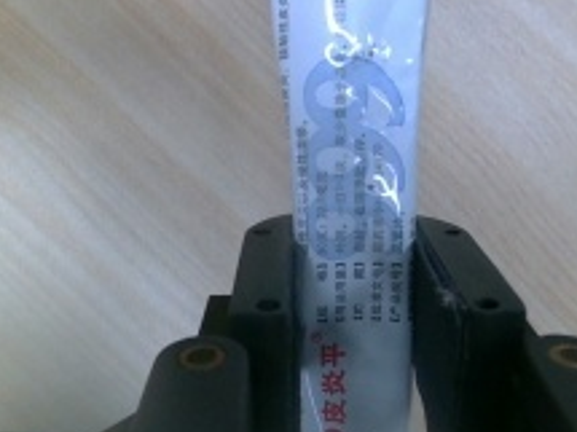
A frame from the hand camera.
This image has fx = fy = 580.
measured depth of the spot at <146, 199>: 147 millimetres
distance from camera to the tube at <355, 124>: 89 millimetres
distance from camera to the spot at <347, 210>: 92 millimetres
distance between the spot at <146, 199> and the tube at <355, 124>: 75 millimetres
the spot at <511, 105> camera depth: 133 millimetres
the spot at <229, 360> or the spot at <156, 242> in front: The spot at <229, 360>
depth of the spot at <173, 226>: 148 millimetres
